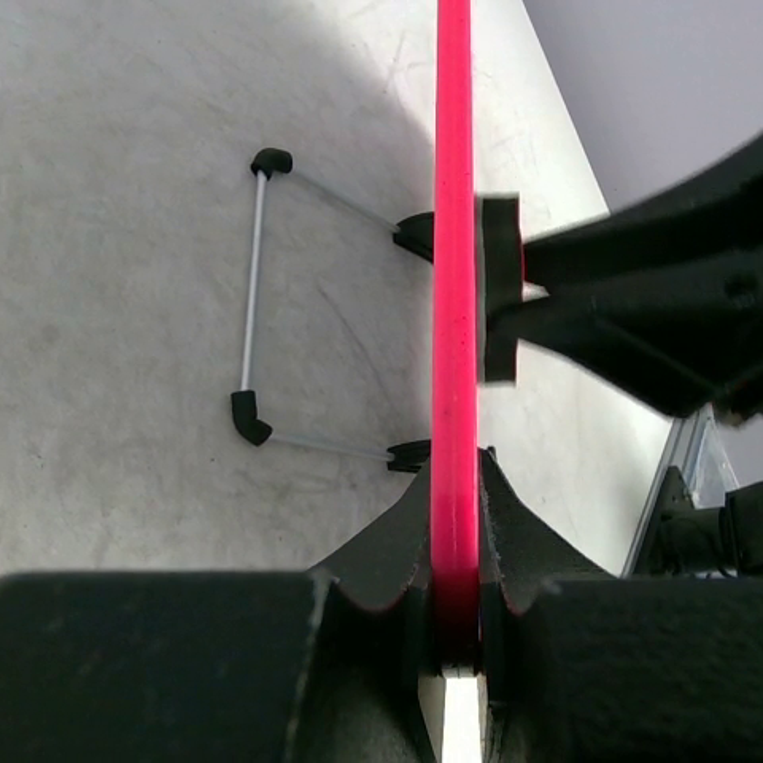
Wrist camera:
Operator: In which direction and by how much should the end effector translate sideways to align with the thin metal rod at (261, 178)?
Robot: left 10.6 cm
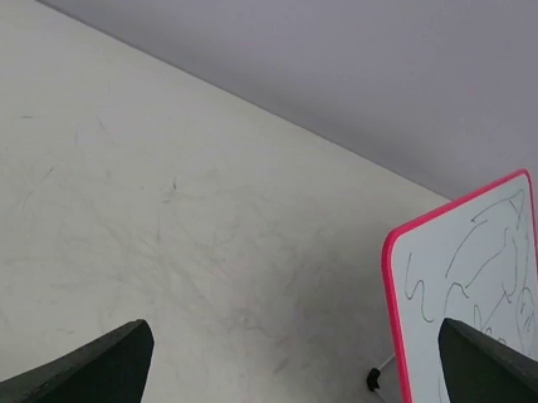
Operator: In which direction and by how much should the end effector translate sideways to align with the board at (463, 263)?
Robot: right 15.3 cm
